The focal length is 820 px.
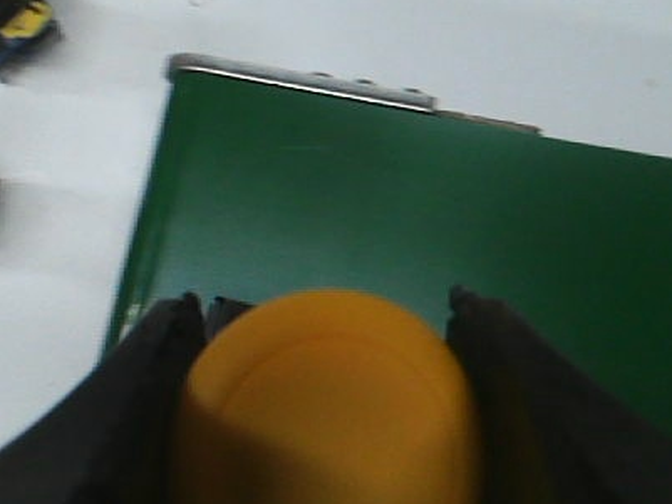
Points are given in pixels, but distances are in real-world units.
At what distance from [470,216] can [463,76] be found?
0.321 feet

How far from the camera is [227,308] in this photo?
22.5 centimetres

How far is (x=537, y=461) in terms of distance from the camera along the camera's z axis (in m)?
0.092

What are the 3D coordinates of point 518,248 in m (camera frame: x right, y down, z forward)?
(0.053, -0.001, 0.239)

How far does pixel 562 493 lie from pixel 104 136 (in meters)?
0.248

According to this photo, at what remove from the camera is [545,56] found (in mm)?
321

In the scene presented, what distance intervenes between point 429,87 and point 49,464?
0.258 metres

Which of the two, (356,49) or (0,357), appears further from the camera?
(356,49)

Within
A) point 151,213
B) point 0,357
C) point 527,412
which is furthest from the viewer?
point 0,357

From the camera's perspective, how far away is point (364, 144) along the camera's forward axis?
0.780ft

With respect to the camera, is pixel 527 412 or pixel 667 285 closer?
pixel 527 412

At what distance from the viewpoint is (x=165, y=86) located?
0.304 meters

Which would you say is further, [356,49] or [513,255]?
[356,49]

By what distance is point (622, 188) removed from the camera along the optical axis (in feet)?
0.800

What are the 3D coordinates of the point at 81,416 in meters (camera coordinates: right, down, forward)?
(-0.027, 0.017, 0.088)

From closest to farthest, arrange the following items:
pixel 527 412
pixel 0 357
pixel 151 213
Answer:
pixel 527 412
pixel 151 213
pixel 0 357

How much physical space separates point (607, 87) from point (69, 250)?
213 millimetres

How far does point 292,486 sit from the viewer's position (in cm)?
9.9

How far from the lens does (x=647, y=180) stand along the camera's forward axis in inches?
9.65

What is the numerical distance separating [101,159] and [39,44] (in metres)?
0.047

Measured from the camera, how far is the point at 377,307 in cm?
10.9

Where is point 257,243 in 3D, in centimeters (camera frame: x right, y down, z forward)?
(-2.2, -0.2, 23.1)
